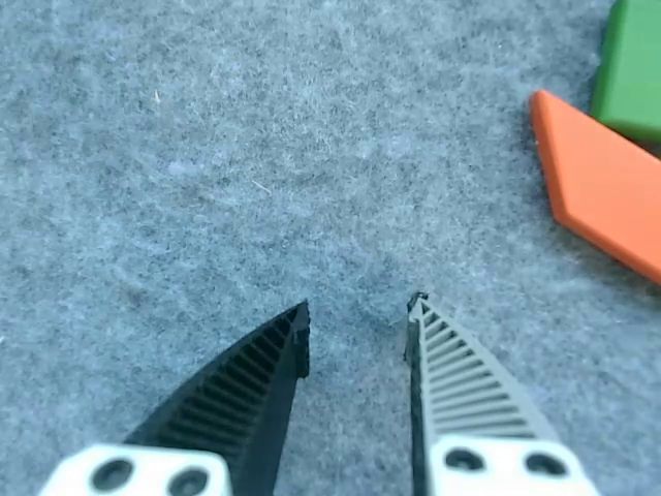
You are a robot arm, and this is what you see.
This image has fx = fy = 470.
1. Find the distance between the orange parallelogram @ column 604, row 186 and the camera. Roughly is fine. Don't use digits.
Five inches.
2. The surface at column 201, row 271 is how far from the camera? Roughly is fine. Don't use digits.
Five inches.
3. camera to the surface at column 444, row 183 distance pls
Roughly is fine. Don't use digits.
Five inches.
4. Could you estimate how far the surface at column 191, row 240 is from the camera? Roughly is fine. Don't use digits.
Five inches.
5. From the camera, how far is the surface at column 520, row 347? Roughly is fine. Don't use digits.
Five inches.
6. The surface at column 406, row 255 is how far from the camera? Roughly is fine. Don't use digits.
Five inches.
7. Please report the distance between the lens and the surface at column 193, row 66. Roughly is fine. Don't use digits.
Five inches.
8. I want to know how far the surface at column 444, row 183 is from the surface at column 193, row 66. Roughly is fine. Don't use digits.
Three inches.
